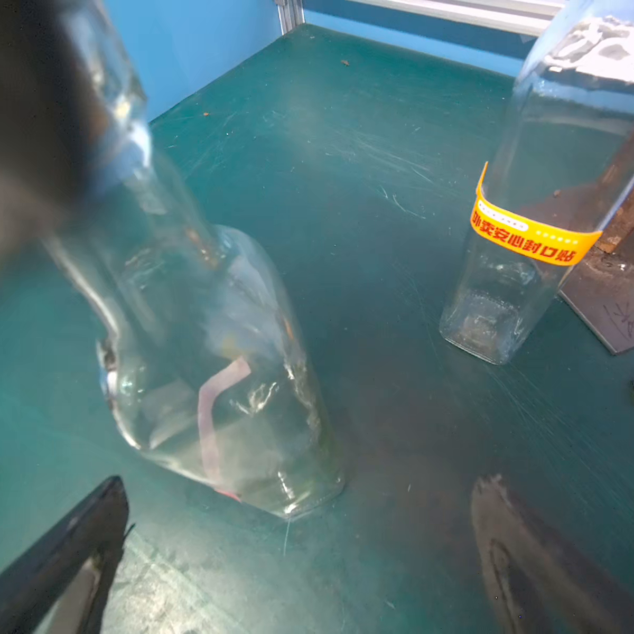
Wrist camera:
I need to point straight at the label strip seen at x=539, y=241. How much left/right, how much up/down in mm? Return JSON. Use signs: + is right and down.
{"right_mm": 123, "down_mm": -31}
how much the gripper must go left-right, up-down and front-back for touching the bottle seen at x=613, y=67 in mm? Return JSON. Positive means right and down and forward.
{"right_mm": 111, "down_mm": -99, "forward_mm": 82}
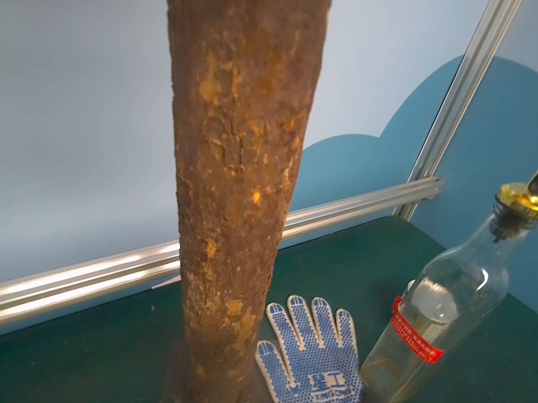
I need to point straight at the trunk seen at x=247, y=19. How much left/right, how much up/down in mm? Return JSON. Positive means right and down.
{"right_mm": -6, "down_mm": -103}
